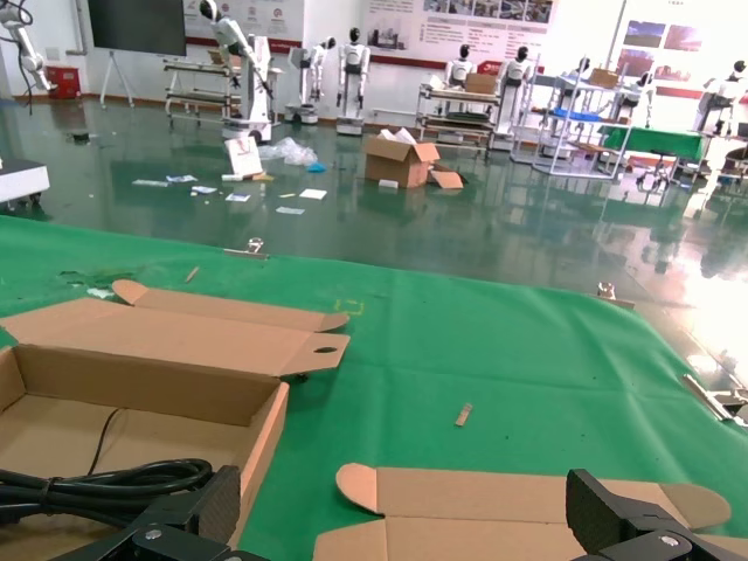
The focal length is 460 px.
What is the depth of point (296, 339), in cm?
51.4
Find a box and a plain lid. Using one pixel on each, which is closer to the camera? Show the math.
Box: at (393, 160), depth ~ 414.5 cm
Plain lid: at (142, 297), depth ~ 58.0 cm
Depths: 58.0 < 414.5
Closer to the camera: plain lid
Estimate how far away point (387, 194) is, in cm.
392.6
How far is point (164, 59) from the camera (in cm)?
579.2
